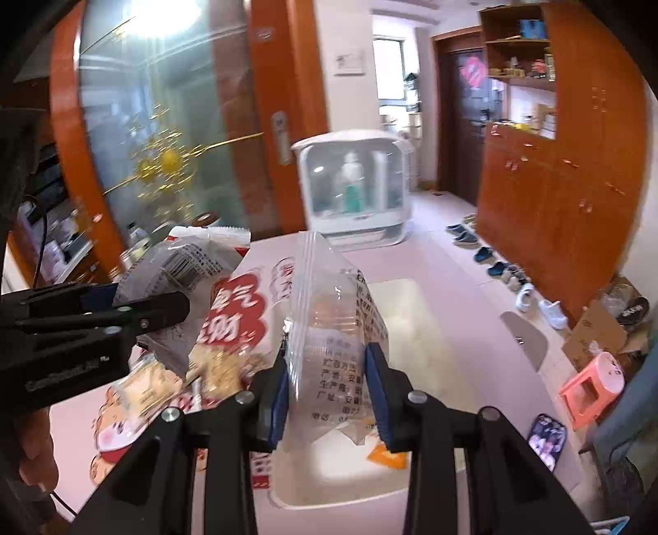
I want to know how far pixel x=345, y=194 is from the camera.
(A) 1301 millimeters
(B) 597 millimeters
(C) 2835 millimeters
B
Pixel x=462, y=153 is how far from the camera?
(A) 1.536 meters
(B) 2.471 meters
B
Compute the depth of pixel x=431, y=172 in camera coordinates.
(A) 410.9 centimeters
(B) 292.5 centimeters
B
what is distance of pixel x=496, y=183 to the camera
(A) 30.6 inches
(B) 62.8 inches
B
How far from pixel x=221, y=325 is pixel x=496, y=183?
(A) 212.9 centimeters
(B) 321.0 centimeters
A
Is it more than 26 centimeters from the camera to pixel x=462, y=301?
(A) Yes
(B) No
A
